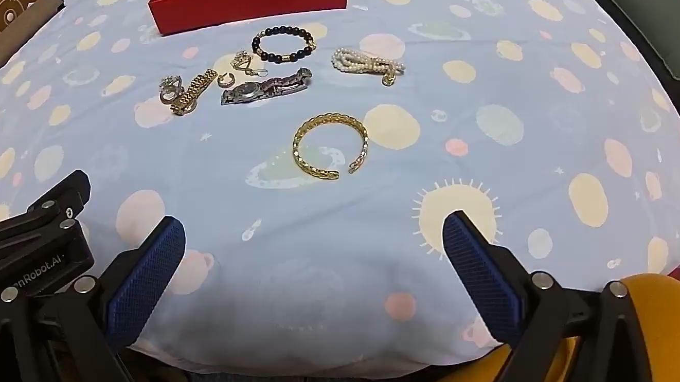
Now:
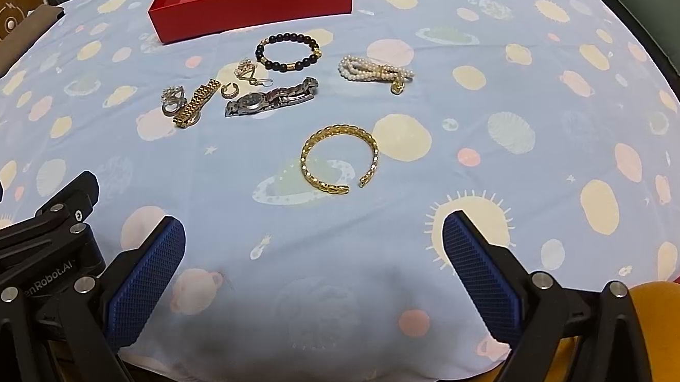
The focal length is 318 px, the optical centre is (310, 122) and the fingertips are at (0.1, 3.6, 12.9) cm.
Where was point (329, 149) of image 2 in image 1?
[320, 136]
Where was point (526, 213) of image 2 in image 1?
[513, 202]
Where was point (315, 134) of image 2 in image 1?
[307, 122]
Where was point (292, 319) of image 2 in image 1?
[280, 300]
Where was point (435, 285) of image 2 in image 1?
[422, 269]
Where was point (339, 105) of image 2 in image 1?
[331, 94]
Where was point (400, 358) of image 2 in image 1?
[387, 342]
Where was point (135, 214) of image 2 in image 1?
[130, 198]
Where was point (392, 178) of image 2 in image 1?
[381, 164]
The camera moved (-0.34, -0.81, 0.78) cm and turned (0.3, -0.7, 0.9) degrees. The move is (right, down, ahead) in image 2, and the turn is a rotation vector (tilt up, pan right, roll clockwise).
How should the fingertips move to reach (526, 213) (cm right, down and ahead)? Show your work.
Same point in image 1: (513, 202)
Lens distortion: too large to triangulate
Depth ≈ 18.9 cm
Right of the camera ≈ 16.0 cm
Down from the camera ≈ 6.7 cm
Offset = (right, down, depth) - fingertips = (16.0, 6.7, 18.9) - (0.1, 3.6, 12.9) = (15.9, 3.1, 6.0) cm
Between the fingers? no
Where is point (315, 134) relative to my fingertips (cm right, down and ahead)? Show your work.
Same point in image 1: (307, 122)
Lens distortion: small
Corrected for the turn = (307, 122) rotated by (-0.3, 0.7, -0.9) degrees = (311, 124)
Disparity in y = 124 - 134 = -10 px
Pixels from centre = 124 - 122 = 2 px
Depth = (focal length · move down - pixels from centre · move ahead) / disparity = (318 · (-0.81) - 2 · 0.78) / (-10) = (-257.58 - 1.56) / (-10) = -259.14 / (-10) = 25.9 cm
Right of the camera = (x - centre x) · depth / focal length = (315 - 310) · 25.9 / 318 = 0.4 cm
Down from the camera = (y - centre y) · depth / focal length = (134 - 122) · 25.9 / 318 = 1.0 cm
Offset = (right, down, depth) - fingertips = (0.4, 1.0, 25.9) - (0.1, 3.6, 12.9) = (0.3, -2.6, 13.0) cm
Between the fingers? no
